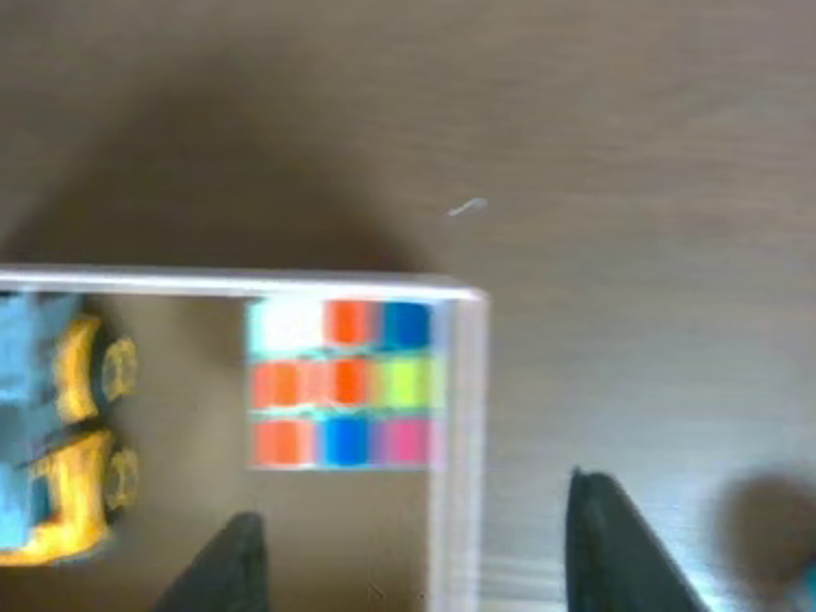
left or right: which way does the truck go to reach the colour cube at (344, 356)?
Right

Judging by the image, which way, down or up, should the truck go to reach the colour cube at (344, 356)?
Up

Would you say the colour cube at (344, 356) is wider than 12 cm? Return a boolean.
False

